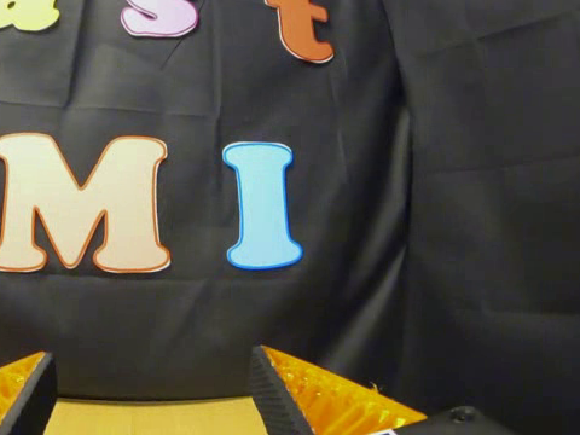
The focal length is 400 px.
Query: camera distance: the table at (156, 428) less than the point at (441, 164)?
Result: yes
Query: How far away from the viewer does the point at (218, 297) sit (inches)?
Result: Depth: 30.9 inches.
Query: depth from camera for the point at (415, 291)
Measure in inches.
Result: 42.3 inches from the camera.
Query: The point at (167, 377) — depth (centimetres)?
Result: Depth: 74.1 centimetres.
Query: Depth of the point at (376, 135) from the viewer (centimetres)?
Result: 104.8 centimetres or so.
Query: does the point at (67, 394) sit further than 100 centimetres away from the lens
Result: no
